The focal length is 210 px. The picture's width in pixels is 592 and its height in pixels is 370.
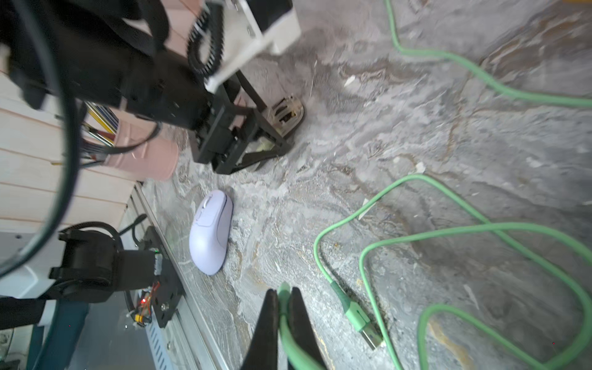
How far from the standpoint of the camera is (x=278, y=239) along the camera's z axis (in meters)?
0.241

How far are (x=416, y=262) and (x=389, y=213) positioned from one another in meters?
0.039

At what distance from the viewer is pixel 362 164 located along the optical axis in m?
0.200

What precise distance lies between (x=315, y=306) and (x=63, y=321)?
73.3 cm

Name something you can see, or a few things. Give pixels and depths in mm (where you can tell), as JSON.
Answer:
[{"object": "lavender mouse", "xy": [210, 233], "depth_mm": 274}, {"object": "green cable", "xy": [400, 240]}, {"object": "loose green USB plug", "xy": [361, 320], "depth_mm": 162}]

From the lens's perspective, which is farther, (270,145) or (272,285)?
(270,145)

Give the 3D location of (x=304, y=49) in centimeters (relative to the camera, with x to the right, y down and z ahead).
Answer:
(2.8, -17.3, 29.0)

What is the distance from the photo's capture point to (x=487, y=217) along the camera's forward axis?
0.452ft

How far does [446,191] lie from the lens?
6.06 inches

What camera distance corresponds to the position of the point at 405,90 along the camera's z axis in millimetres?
190

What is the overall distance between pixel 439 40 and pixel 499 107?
0.077 meters

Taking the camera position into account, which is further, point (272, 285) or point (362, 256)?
point (272, 285)

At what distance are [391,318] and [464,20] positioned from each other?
0.235 m

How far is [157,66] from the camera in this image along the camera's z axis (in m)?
0.150

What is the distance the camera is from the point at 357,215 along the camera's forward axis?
0.190 metres

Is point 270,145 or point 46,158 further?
point 46,158

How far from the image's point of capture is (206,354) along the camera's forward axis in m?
0.271

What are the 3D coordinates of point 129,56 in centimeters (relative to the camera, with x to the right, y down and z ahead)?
(-10.5, -8.0, 14.0)
